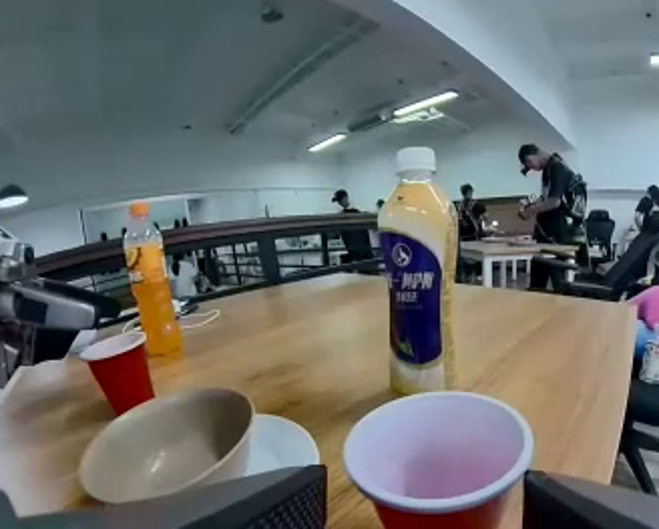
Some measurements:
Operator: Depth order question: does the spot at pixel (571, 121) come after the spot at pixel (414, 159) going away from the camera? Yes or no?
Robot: Yes
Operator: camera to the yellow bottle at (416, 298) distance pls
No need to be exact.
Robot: About 0.2 metres
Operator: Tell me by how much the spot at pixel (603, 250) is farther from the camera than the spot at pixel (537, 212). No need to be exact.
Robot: About 1.3 metres
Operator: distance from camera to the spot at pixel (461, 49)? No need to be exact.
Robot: About 1.8 metres
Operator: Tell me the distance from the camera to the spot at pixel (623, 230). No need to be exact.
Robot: About 3.4 metres
